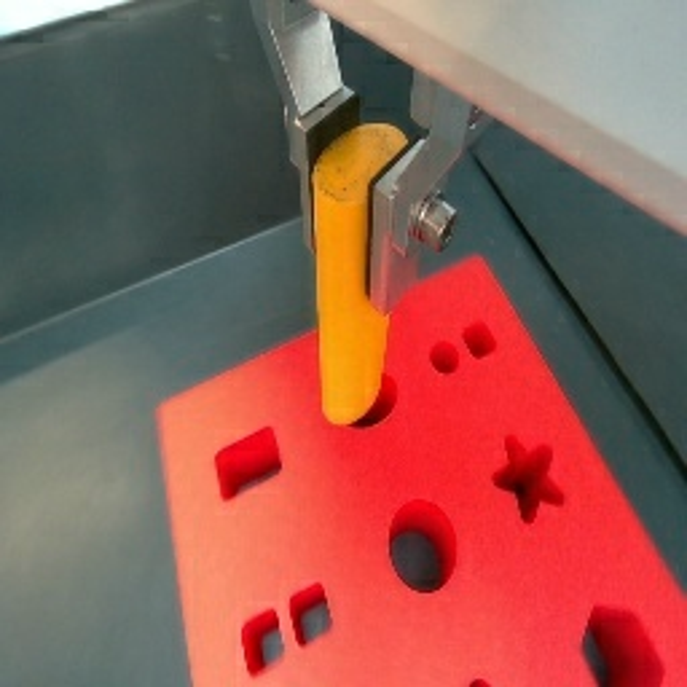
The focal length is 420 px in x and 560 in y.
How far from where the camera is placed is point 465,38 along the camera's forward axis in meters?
0.07

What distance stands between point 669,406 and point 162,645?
0.34 metres

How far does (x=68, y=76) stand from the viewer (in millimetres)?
277

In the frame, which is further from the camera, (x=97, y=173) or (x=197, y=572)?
(x=97, y=173)

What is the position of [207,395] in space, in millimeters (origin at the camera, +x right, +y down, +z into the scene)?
(-79, 24, 259)

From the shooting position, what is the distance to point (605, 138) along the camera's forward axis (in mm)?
61

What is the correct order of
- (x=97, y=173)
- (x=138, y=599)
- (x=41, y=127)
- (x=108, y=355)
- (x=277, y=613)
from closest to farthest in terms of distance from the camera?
(x=277, y=613) → (x=138, y=599) → (x=41, y=127) → (x=97, y=173) → (x=108, y=355)

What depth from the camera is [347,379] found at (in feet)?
0.57

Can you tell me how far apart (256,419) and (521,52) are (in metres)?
0.21

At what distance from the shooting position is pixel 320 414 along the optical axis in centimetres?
25.0

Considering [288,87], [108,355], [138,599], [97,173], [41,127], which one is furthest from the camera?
[108,355]

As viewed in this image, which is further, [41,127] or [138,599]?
[41,127]

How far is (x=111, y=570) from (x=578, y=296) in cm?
36.5

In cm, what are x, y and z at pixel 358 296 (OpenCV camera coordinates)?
(0.8, -1.2, 14.3)

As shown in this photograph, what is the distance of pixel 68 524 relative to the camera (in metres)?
0.28

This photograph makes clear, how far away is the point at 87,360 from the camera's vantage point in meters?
0.33

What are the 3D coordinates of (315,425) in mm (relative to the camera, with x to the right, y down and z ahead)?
(-12, 36, 247)

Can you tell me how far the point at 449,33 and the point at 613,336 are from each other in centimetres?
29.9

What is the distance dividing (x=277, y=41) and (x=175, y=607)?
9.67 inches

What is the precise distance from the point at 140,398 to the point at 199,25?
206 mm

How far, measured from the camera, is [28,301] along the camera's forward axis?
34.1 cm

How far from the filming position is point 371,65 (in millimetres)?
339

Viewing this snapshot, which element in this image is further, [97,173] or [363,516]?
[97,173]
